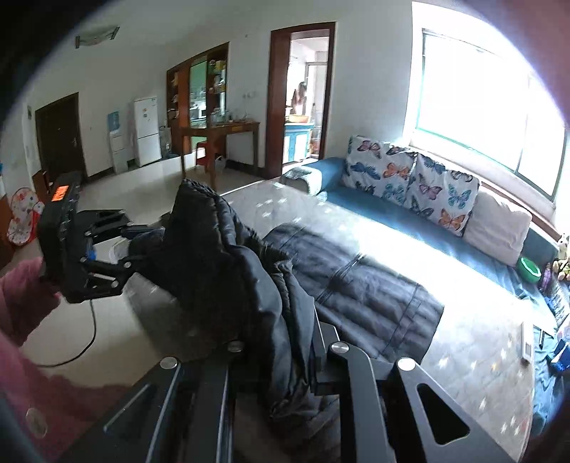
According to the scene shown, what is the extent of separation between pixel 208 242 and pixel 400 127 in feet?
6.56

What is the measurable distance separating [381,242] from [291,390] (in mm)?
548

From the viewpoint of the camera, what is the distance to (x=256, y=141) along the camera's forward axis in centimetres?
252.4

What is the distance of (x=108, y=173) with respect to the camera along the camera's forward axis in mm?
2748

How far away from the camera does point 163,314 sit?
1.031 feet

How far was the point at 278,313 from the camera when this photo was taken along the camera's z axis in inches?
3.24

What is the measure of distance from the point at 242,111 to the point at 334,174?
1.67 m

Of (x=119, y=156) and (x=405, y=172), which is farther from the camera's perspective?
(x=119, y=156)

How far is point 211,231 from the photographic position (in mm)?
108

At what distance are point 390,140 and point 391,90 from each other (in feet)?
1.55

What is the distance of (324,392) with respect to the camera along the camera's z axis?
0.195 ft

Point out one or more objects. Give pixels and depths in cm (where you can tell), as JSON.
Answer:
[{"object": "pale tiled floor", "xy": [150, 192], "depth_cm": 238.0}, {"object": "wide window", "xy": [488, 118]}, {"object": "wood-framed doorway", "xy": [303, 93], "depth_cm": 312.9}, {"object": "blue sofa", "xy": [378, 207], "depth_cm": 150.6}]

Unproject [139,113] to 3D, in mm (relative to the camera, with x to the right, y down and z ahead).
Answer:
(-2409, -2103, 2427)

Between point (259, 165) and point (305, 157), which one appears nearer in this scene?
point (259, 165)

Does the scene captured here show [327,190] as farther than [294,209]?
Yes

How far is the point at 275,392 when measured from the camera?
0.06 m

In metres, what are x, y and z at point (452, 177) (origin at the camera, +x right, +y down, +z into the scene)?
(1.225, -0.492, 1.212)

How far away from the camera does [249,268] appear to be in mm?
94
